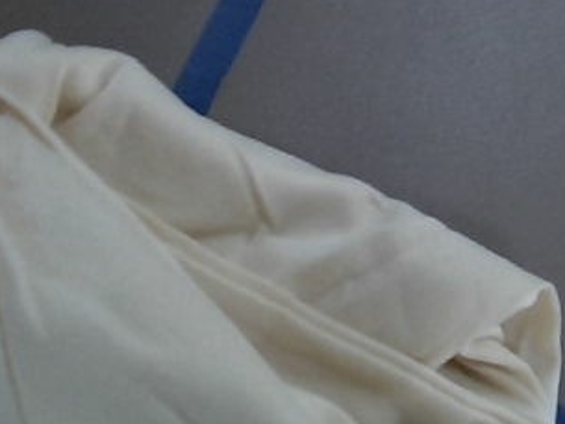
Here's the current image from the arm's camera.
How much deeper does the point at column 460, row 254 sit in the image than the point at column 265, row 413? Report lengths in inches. 1.7
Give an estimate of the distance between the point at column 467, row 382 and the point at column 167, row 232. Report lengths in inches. 3.1
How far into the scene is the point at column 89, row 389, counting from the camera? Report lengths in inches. 6.2
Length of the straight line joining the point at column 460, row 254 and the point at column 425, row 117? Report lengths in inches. 1.7
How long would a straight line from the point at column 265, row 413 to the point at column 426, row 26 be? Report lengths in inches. 4.6
